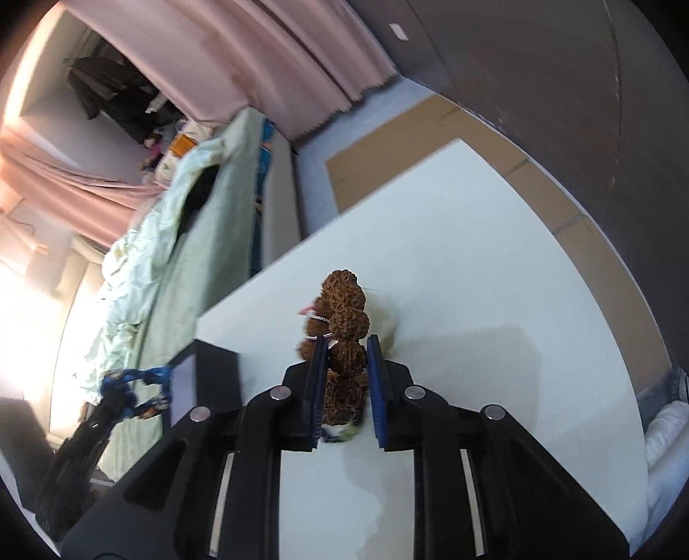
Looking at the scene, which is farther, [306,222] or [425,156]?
[306,222]

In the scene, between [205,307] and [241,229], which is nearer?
[205,307]

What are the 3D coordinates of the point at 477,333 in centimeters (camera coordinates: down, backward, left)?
(3.6, -15.2, -8.4)

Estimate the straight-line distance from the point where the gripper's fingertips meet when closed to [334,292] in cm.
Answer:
3.2

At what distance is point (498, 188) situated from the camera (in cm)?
17.8

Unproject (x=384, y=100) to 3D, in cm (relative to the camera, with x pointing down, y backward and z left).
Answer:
(-100.8, -126.3, -22.6)

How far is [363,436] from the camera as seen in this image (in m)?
0.165

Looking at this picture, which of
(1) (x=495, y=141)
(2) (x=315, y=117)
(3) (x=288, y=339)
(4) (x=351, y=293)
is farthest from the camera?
(2) (x=315, y=117)

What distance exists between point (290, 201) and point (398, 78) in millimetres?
1145

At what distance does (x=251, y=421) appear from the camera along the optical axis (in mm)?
64

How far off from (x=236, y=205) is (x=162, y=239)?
26.9 cm

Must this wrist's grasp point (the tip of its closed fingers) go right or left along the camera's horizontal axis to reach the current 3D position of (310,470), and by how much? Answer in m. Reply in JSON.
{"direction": "left", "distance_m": 0.029}

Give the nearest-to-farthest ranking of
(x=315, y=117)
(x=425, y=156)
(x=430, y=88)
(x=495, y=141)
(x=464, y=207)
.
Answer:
(x=464, y=207) → (x=495, y=141) → (x=425, y=156) → (x=430, y=88) → (x=315, y=117)

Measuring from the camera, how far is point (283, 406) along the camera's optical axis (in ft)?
0.244

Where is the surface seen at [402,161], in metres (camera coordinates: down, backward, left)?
(-0.452, -0.953, -0.224)

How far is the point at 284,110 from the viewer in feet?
4.269

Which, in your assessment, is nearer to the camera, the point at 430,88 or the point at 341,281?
the point at 341,281

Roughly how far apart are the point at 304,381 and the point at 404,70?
1.660 meters

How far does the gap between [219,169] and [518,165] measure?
38.12 inches

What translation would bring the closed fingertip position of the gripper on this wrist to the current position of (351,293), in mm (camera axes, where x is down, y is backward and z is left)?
(-28, -11, -2)

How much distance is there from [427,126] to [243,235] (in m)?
0.869

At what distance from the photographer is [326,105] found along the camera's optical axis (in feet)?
4.422

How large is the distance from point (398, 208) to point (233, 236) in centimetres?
49.1

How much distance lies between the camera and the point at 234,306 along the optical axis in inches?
13.14

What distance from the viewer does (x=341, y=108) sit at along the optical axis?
4.436 ft

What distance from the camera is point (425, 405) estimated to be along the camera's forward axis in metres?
0.071

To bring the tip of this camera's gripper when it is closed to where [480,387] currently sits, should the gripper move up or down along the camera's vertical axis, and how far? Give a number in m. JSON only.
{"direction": "down", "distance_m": 0.031}
